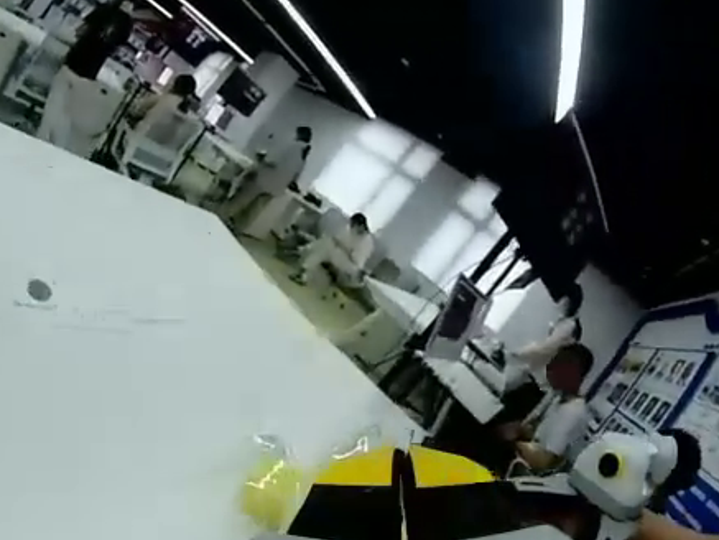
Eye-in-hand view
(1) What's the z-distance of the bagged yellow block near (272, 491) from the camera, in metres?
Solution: 0.29
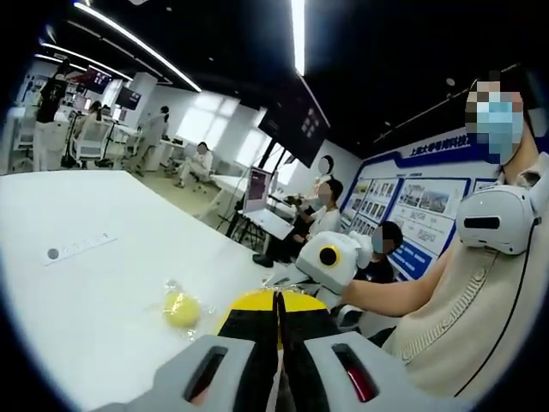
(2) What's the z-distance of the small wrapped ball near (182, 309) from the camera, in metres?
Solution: 0.30
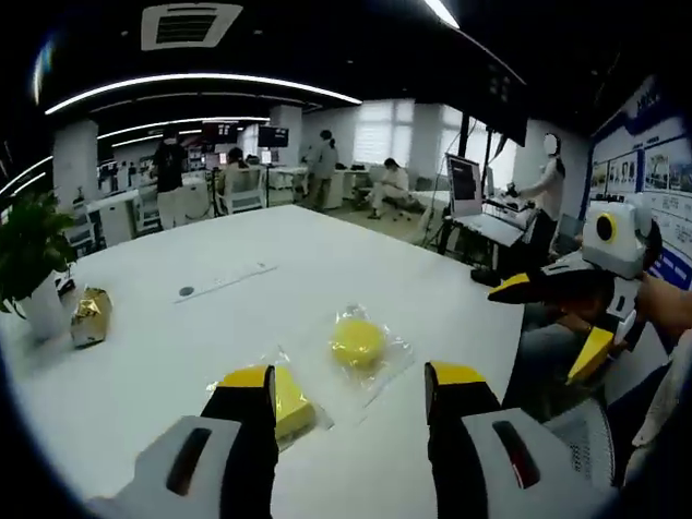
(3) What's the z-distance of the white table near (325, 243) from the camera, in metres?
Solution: 0.75
